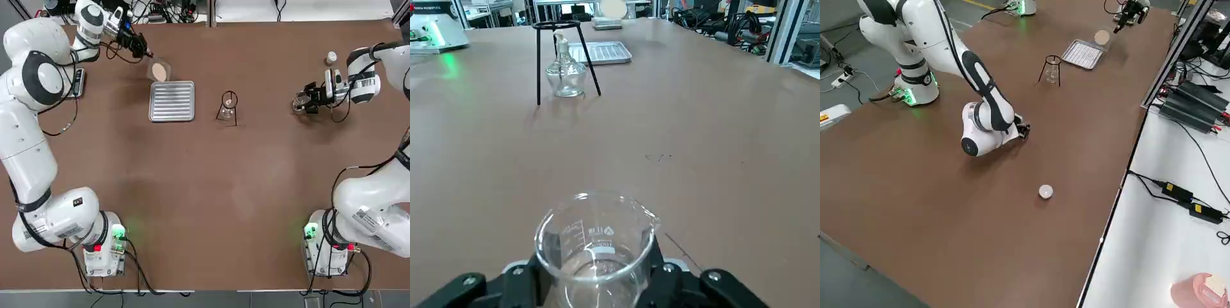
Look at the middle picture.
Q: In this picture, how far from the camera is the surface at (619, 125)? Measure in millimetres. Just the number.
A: 374
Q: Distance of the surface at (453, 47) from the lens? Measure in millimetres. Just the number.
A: 916
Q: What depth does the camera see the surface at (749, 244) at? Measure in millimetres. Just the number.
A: 196
